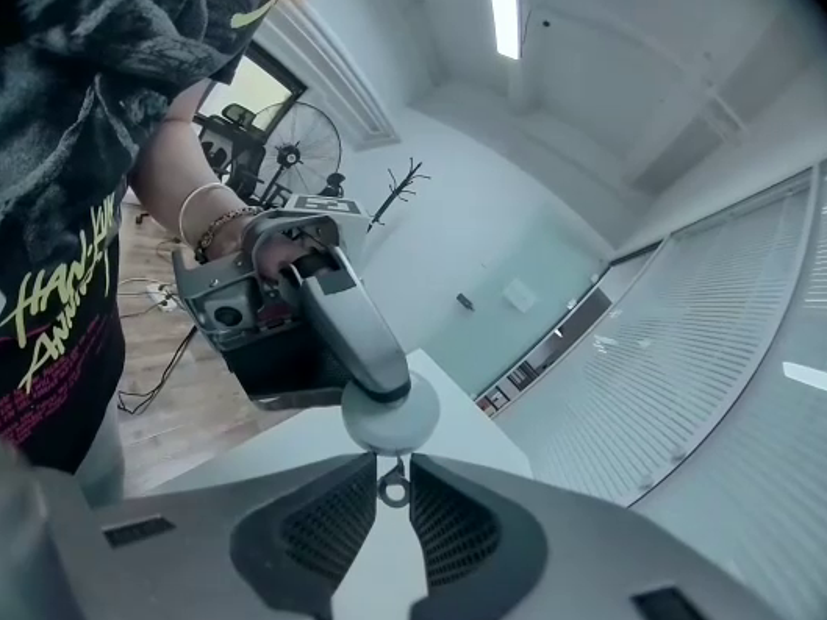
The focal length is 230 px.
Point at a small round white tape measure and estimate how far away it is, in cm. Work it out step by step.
Pixel: (393, 409)
Endpoints: (345, 424), (439, 410)
Span in pixels = sqrt((439 - 345)^2 + (424 - 410)^2) = 95 px
Actual span ≈ 4.9 cm
Distance from the camera = focal length * actual span / span in pixels = 230 * 4.9 / 95 = 11.9 cm
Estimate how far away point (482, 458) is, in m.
0.539
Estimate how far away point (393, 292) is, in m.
2.527
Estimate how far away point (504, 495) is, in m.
0.062
